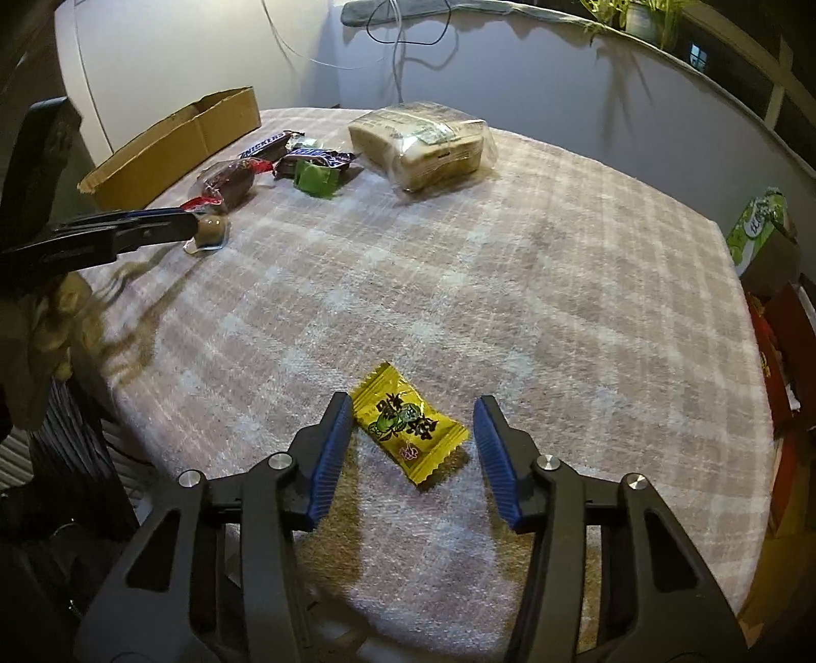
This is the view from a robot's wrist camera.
[request] What gripper opening do I need for the yellow snack packet at pixel (417, 436) in centimeters?
[reply] I'd estimate 2.4 centimetres.
[request] Of the two, the yellow snack packet at pixel (417, 436) and the box at pixel (177, 144), which one is farther back?
[reply] The box sits farther back.
